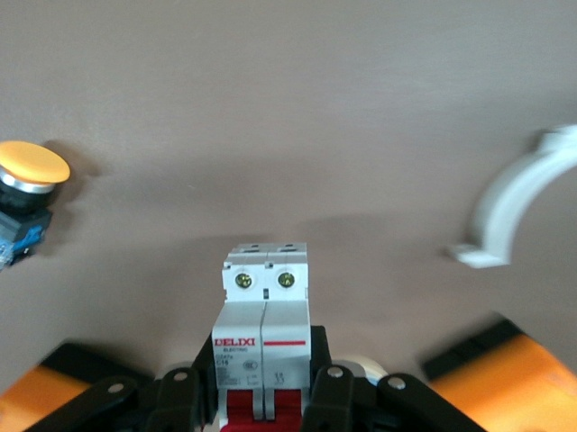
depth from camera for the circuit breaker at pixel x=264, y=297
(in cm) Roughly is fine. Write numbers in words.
fifteen centimetres

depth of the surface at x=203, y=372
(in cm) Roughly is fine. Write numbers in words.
twelve centimetres

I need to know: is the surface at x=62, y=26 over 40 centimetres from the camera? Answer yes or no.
no

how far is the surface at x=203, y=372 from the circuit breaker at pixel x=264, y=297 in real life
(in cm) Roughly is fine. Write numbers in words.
four centimetres

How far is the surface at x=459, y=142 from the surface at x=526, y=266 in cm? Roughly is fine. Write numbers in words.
ten centimetres

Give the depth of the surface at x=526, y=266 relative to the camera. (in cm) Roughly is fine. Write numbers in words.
twenty-four centimetres

